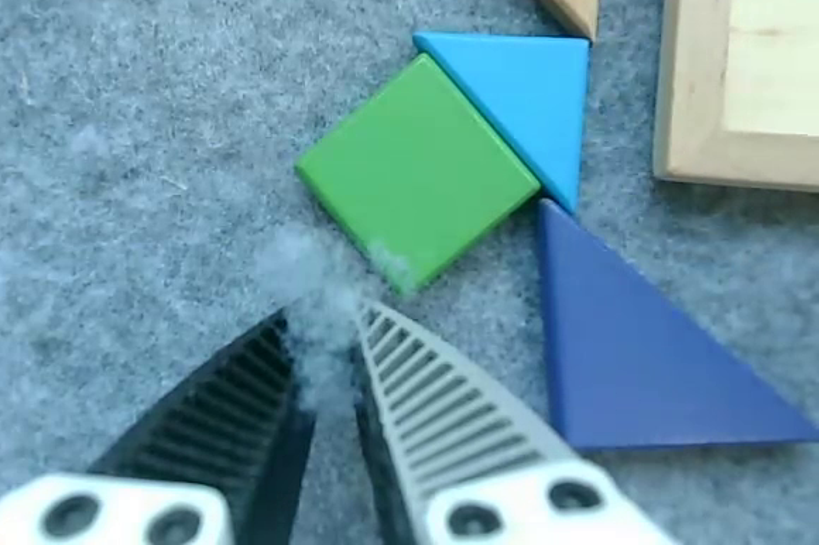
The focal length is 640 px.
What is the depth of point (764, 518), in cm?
12.0
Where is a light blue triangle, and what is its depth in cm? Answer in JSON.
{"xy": [525, 82], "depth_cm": 12.1}
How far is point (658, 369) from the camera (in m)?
0.114
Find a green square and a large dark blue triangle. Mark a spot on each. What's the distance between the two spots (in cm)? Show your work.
Green square: at (413, 174), depth ≈ 12.1 cm
Large dark blue triangle: at (641, 379), depth ≈ 11.4 cm
Offset in the image plane ≈ 5.5 cm
Depth offset = 12.1 − 11.4 = 0.7 cm
Distance = √(offset in the image plane² + depth offset²) = √(5.5² + 0.7²) = 5.5 cm
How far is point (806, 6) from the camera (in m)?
0.123
